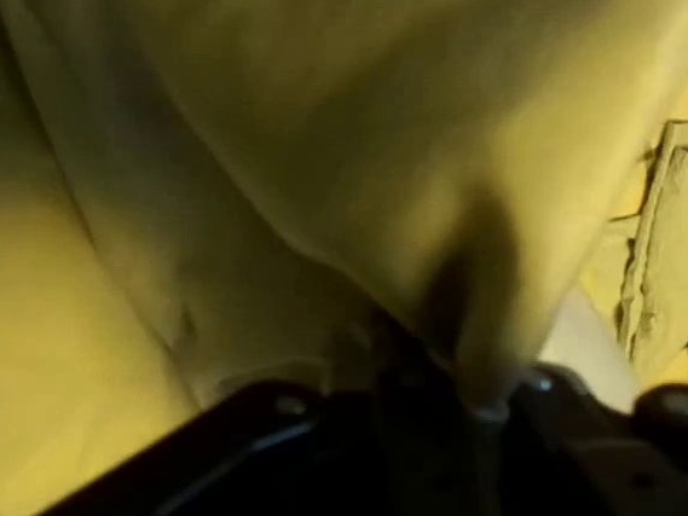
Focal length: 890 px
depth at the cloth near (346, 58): 14.1 cm
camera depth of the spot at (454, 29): 13.3 cm
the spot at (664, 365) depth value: 100.0 cm
